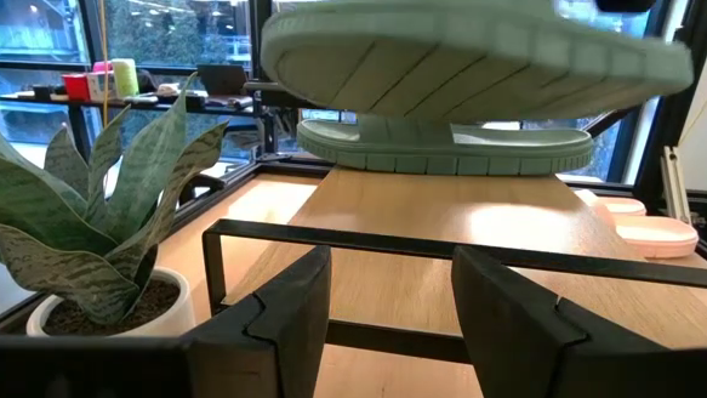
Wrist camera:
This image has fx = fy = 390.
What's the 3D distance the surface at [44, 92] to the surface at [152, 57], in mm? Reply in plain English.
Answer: The straight-line distance between the surface at [44, 92] and the surface at [152, 57] is 1099 millimetres.
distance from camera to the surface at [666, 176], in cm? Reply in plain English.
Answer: The camera is separated from the surface at [666, 176] by 65.8 centimetres.
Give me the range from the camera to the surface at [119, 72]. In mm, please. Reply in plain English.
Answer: The z-distance from the camera to the surface at [119, 72] is 1997 millimetres.
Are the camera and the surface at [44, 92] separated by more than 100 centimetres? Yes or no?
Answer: yes
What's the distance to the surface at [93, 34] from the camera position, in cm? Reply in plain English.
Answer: The range from the camera to the surface at [93, 34] is 303.8 centimetres.
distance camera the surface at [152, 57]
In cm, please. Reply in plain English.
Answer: The camera sees the surface at [152, 57] at a depth of 311.2 centimetres.
